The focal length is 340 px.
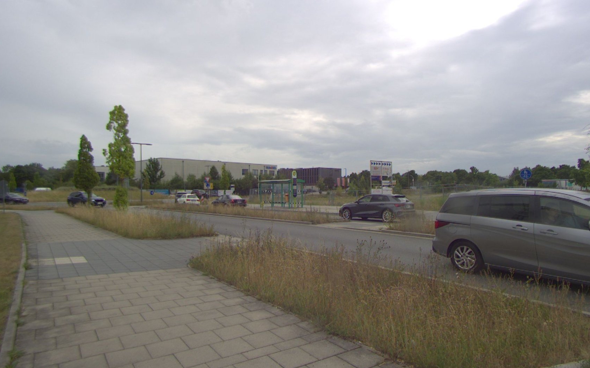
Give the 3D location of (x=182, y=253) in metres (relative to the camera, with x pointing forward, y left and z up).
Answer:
(8.76, 2.88, -1.71)

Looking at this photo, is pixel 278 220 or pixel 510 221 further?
pixel 278 220

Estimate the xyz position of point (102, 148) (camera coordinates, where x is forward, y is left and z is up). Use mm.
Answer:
(18453, 10276, 1799)

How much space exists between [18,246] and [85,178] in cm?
2043

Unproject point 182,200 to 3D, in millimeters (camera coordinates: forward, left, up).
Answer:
(33239, 10830, -1554)

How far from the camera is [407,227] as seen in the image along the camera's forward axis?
479 inches

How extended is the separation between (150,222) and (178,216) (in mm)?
1130

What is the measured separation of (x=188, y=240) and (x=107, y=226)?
5.52 metres

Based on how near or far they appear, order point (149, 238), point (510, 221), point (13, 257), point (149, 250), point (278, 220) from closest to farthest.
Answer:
point (510, 221)
point (13, 257)
point (149, 250)
point (149, 238)
point (278, 220)

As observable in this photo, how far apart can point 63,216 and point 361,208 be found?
18132 mm

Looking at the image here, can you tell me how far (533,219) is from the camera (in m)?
6.21

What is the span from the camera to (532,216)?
6266mm

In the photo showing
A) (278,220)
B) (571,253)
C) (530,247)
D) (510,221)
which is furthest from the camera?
(278,220)

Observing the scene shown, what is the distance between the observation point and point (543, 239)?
5.60 metres

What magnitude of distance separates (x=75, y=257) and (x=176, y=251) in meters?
2.26

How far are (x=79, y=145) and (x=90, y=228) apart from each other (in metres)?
15.9

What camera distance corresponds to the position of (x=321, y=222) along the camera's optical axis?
50.5ft

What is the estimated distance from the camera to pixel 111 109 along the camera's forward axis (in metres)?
18.6

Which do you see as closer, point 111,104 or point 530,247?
point 530,247

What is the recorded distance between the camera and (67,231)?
13.0m

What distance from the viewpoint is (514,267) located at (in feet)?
19.5

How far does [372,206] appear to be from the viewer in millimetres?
17955

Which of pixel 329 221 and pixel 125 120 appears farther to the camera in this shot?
pixel 125 120
